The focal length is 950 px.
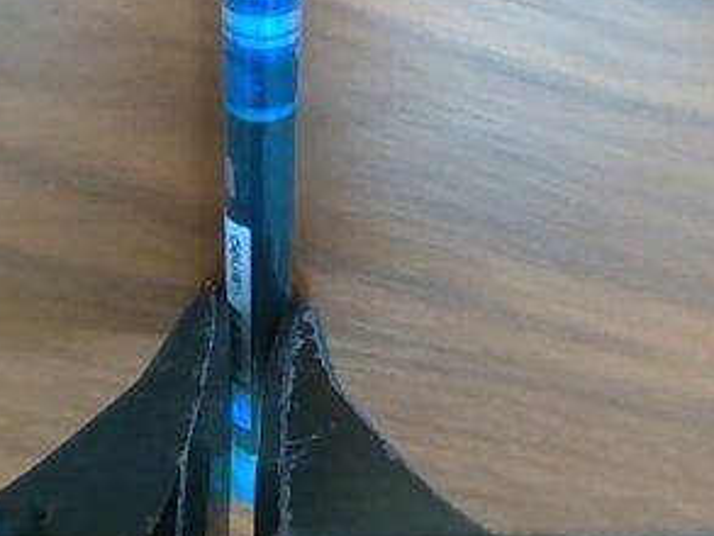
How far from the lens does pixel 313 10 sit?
0.12 metres

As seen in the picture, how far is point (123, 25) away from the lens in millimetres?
121

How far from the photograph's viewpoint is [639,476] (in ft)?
0.61

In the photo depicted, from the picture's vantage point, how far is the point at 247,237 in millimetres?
135

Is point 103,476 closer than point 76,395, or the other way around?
point 103,476

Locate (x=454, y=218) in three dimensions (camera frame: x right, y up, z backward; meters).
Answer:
(0.015, 0.008, -0.145)

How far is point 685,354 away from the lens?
0.17 meters

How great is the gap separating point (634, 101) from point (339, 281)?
0.05 metres

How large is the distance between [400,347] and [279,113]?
0.05 meters

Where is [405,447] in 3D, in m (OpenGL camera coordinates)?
(0.008, -0.032, -0.175)

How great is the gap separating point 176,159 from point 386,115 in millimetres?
30

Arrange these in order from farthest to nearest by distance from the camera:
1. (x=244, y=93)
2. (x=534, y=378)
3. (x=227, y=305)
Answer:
(x=534, y=378) → (x=227, y=305) → (x=244, y=93)

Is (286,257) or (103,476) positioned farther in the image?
(286,257)

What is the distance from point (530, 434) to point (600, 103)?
0.221 ft

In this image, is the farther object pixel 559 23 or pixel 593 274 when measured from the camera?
pixel 593 274

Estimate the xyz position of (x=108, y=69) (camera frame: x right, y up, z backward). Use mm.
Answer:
(-33, 27, -124)

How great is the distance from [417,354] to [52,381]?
0.06 metres

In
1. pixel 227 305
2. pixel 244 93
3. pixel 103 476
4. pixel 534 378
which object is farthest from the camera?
pixel 534 378

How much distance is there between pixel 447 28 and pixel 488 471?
90mm

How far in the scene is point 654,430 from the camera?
179 millimetres

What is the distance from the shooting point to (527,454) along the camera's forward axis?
180 millimetres

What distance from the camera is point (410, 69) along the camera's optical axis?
5.08 inches

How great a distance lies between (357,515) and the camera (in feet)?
0.25
